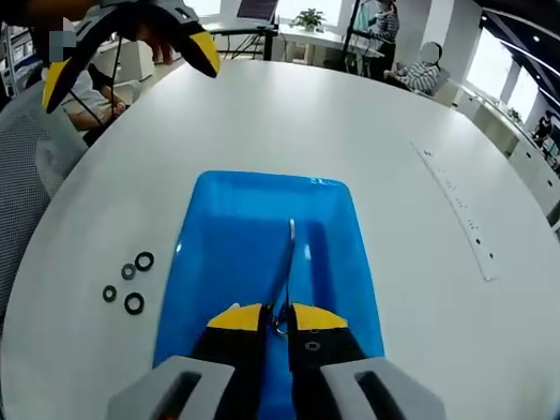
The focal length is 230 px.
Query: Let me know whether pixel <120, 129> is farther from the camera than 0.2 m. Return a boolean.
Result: True
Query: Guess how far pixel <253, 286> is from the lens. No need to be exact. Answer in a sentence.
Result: The depth is 0.17 m.
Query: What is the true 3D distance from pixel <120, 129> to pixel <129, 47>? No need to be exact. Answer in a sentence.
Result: It's about 3.19 m.
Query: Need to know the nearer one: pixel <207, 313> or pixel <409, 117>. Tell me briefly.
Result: Pixel <207, 313>.
